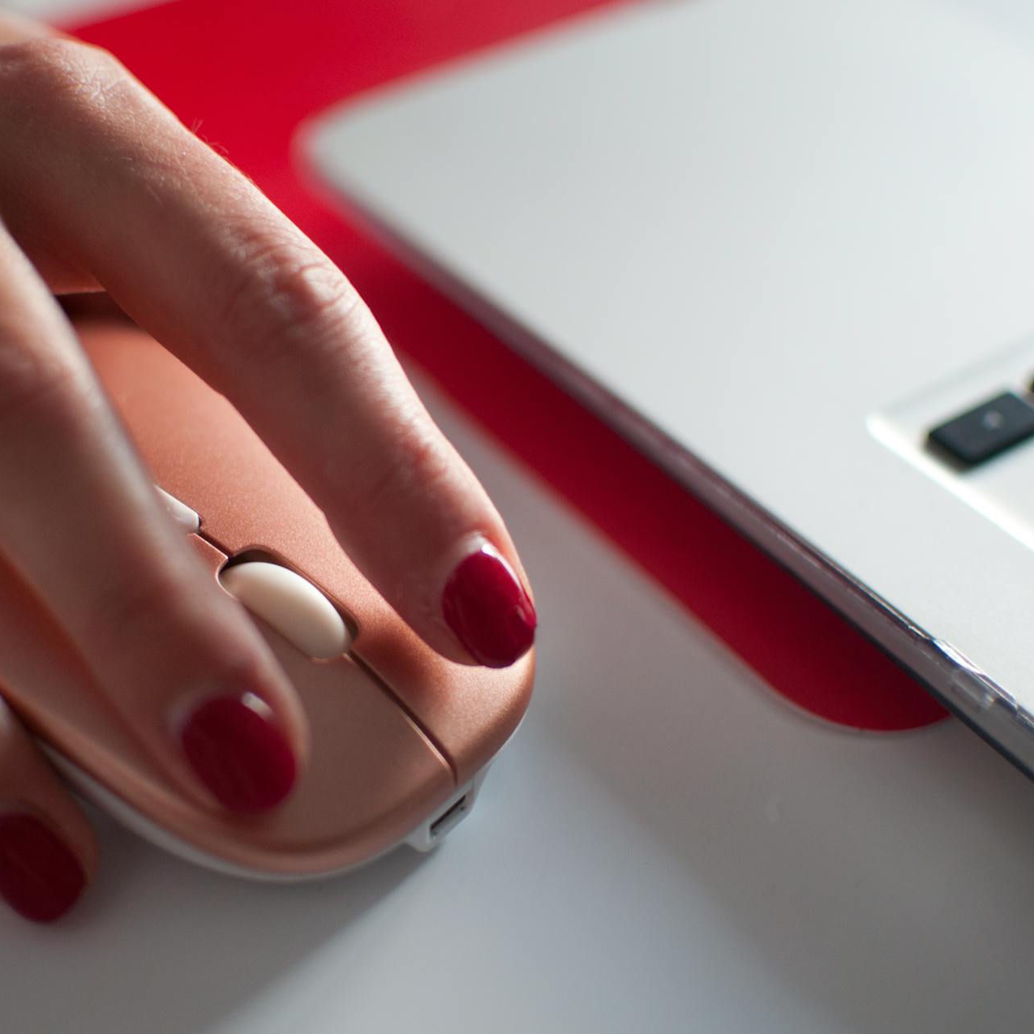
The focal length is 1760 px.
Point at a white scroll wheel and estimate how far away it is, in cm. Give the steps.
Location: (289, 606)
Opposite edges: (232, 565), (349, 648)
Size in the image = √((349 - 232)² + (648 - 565)²) = 143 px
Physical size ≈ 1.7 cm
Distance = focal length · physical size / size in the image = 1760 · 1.7 / 143 = 20.9 cm
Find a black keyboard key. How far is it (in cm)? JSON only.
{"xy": [988, 429], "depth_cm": 23.7}
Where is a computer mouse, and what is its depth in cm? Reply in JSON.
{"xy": [291, 592], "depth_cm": 21.4}
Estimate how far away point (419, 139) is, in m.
0.313
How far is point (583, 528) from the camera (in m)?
0.256
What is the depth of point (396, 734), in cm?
20.4
